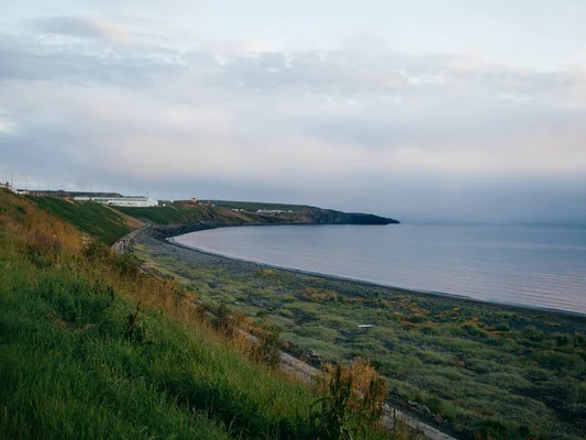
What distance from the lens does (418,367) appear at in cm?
1276

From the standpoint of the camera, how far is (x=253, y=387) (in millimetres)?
5425

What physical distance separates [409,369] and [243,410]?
892 centimetres

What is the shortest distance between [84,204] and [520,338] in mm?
69121

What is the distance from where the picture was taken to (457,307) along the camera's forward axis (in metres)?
26.9

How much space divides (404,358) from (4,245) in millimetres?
11929

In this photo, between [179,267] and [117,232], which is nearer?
[179,267]

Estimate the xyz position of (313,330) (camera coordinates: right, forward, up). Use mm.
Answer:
(783, 16506, -4160)

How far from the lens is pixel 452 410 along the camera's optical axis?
910 cm

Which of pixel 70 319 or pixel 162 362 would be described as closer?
pixel 162 362

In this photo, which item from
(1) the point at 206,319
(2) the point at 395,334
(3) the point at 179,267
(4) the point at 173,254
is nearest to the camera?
(1) the point at 206,319

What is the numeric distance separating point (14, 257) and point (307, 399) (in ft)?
28.2

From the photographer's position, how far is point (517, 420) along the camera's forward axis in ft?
30.9

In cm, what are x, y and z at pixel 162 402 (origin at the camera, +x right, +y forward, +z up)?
(-133, 444, -185)

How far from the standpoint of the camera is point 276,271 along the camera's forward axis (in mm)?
41173

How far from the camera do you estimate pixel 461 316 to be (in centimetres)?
2352

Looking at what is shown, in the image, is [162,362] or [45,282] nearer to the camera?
[162,362]

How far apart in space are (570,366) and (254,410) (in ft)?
45.3

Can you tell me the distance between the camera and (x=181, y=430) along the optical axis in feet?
12.9

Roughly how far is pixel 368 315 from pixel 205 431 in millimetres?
18189

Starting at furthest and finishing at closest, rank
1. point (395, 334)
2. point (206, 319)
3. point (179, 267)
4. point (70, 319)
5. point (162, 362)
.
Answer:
point (179, 267)
point (395, 334)
point (206, 319)
point (70, 319)
point (162, 362)

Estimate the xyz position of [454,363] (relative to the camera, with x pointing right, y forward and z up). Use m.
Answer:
(5.05, 13.75, -4.49)

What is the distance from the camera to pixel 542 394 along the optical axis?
11565 mm
